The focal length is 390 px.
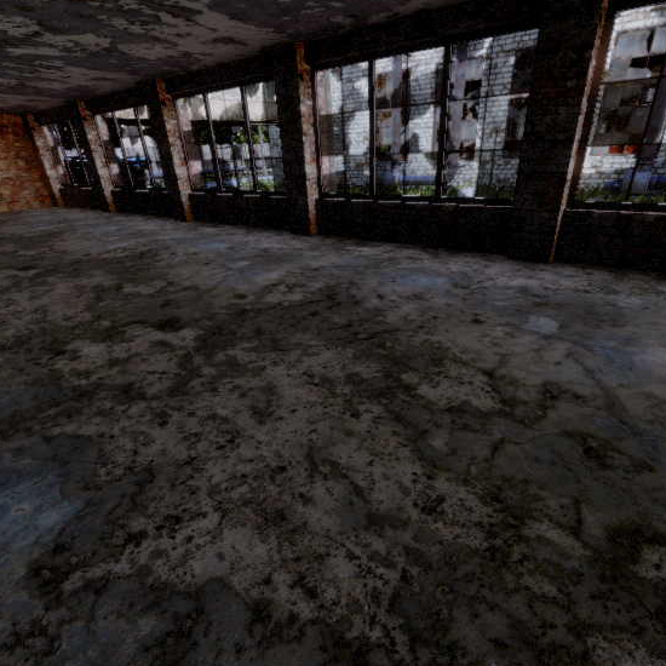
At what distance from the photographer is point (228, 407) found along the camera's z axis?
2735mm

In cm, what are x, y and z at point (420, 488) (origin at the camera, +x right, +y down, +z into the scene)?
(46, 81, 197)

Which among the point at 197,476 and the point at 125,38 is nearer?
the point at 197,476

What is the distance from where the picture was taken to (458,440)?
2.29m

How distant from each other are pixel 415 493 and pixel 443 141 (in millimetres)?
5756

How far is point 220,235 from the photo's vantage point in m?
8.66

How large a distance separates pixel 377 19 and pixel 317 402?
594 centimetres

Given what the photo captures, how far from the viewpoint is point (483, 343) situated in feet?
11.2

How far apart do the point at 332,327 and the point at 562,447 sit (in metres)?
2.28

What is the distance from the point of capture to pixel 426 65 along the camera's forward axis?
23.8m

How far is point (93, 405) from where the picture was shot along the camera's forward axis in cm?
286

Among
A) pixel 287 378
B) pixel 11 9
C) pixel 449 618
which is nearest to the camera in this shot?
pixel 449 618

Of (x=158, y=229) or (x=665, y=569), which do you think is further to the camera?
(x=158, y=229)

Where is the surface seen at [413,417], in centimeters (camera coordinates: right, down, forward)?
(53, 56, 251)

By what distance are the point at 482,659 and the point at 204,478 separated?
5.02 feet

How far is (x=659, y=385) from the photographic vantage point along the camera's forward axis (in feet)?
8.77

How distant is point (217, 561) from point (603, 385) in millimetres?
2729

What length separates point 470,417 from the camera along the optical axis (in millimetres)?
2479

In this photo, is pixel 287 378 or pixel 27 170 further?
pixel 27 170

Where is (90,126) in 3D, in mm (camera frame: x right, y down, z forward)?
(-7489, -6332, 12447)

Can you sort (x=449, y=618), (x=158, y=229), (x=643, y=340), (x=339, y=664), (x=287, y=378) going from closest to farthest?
(x=339, y=664) → (x=449, y=618) → (x=287, y=378) → (x=643, y=340) → (x=158, y=229)

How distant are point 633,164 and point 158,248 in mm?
22742

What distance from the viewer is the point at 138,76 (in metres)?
9.09
